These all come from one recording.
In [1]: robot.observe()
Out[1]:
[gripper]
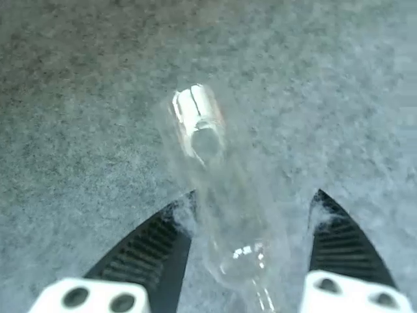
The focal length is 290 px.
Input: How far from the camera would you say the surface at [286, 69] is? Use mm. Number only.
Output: 168
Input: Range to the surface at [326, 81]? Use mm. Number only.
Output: 164
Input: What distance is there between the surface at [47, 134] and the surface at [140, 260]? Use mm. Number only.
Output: 130
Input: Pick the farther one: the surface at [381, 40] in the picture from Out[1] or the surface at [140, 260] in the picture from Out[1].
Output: surface at [381, 40] in the picture from Out[1]
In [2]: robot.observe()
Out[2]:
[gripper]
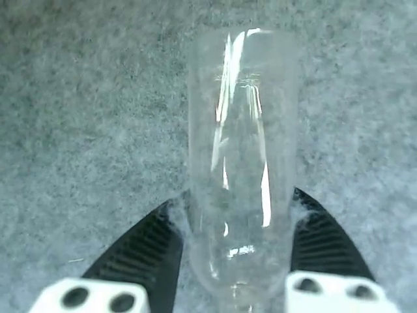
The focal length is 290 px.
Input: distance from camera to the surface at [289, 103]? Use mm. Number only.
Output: 129
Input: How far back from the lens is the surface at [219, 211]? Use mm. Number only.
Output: 128
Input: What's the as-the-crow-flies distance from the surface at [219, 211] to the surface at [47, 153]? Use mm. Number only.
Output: 88
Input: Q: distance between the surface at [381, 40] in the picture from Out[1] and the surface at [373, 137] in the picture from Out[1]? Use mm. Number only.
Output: 54
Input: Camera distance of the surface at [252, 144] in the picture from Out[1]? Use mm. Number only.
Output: 167
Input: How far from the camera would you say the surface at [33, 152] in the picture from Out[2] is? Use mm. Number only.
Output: 145
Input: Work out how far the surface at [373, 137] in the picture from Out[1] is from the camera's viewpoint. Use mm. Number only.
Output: 159
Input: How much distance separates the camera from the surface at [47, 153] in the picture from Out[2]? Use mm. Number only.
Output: 144
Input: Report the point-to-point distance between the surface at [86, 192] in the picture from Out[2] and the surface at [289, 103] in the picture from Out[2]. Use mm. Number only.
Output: 103
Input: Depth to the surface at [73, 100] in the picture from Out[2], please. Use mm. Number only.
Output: 143
